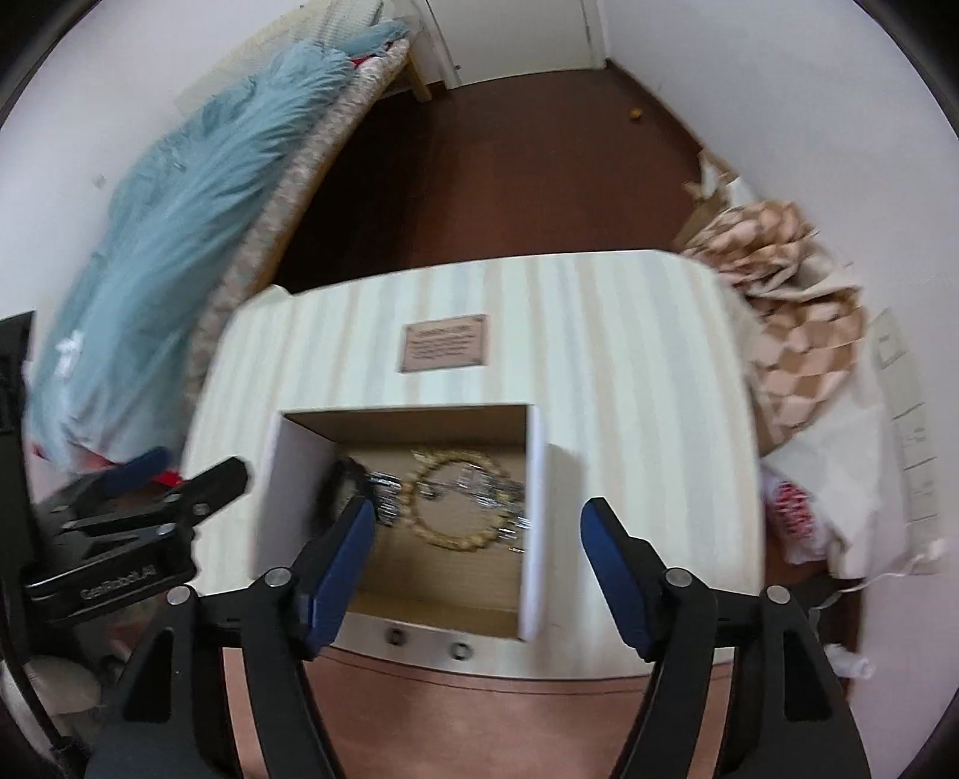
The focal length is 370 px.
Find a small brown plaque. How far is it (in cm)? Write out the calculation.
Position in the image: (454, 342)
Endpoints: (403, 347), (486, 339)
Apparent size = sqrt((486 - 403)^2 + (347 - 339)^2) = 83 px
Actual size: about 7.2 cm
Distance from the camera = focal length * actual size / apparent size = 370 * 7.2 / 83 = 32.1 cm
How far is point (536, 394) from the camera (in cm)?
26.8
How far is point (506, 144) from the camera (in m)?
1.15
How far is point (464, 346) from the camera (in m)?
0.30
